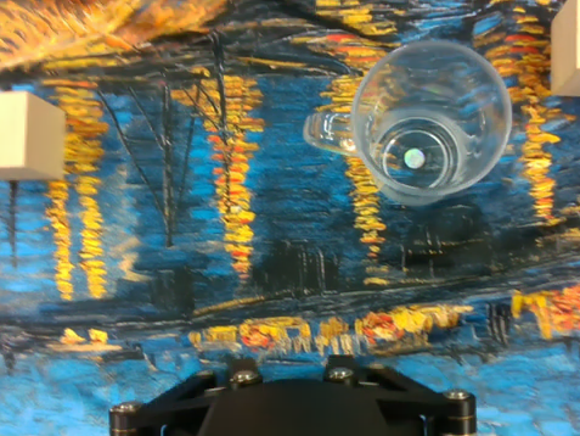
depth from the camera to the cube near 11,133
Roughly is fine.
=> 17 in
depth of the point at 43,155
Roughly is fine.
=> 18 in
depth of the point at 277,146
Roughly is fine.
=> 18 in
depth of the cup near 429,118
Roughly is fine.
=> 17 in
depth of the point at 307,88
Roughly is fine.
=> 18 in
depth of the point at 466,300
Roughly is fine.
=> 17 in
